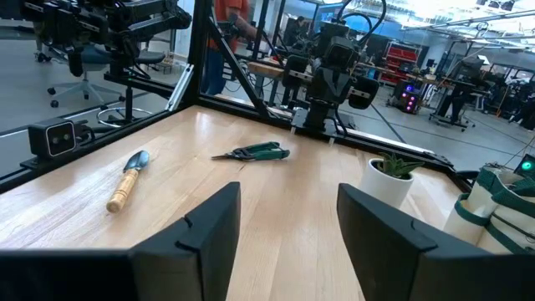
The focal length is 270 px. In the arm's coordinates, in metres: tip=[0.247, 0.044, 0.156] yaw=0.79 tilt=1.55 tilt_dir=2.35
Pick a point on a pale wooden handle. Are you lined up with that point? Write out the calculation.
Pale wooden handle: at (114, 206)
Spot straight below the gripper: below the picture
Error right in the picture ≈ -0.157 m
Error up in the picture ≈ 0.167 m
Picture right, in the arm's axes = (cos(yaw), sin(yaw)) = (cos(0.79), sin(0.79)) = (0.704, 0.710)
Picture up, in the arm's axes = (-sin(yaw), cos(yaw)) = (-0.710, 0.704)
Move = error right × picture right + error up × picture up = -0.157 × (0.704, 0.710) + 0.167 × (-0.710, 0.704) = (-0.229, 0.006) m
New position = tip + move = (0.247, 0.044) + (-0.229, 0.006) = (0.018, 0.050) m
Distance to move = √((-0.229)² + 0.006²) = 0.229 m
Lined up (within 0.02 m)? 0.229 ≥ 0.02, so no
